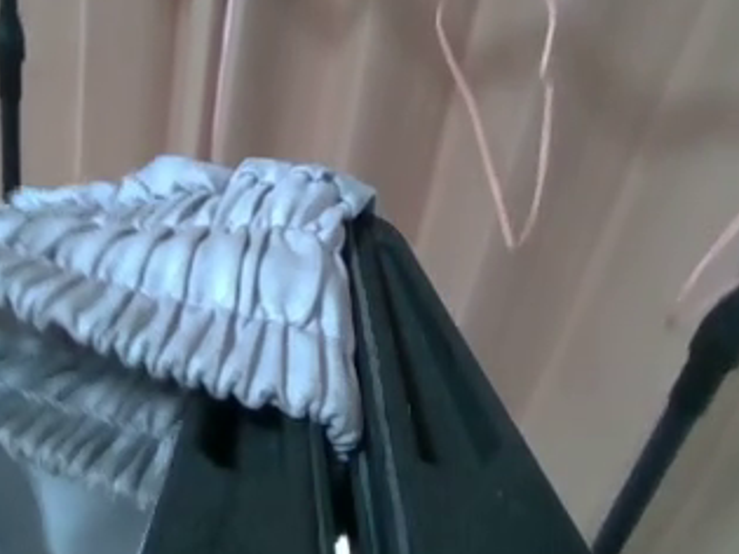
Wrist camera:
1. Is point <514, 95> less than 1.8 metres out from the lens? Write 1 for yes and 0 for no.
1
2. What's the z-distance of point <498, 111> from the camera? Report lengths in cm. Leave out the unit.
80.3
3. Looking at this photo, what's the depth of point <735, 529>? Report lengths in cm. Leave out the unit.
91.9
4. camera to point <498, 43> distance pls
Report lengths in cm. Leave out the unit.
76.9
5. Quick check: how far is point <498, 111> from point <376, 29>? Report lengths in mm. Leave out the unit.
154
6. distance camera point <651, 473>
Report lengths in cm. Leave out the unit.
60.6
